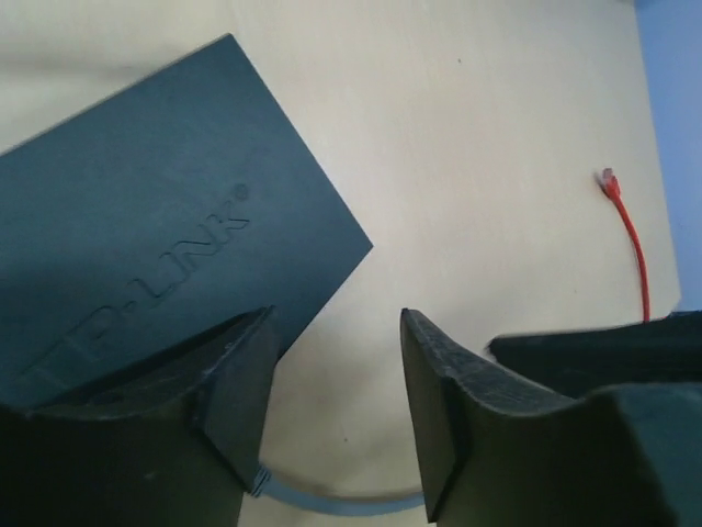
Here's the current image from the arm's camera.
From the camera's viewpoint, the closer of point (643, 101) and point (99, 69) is point (99, 69).
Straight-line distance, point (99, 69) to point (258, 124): 5.5 centimetres.
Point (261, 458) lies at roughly 17.3 centimetres from the camera.
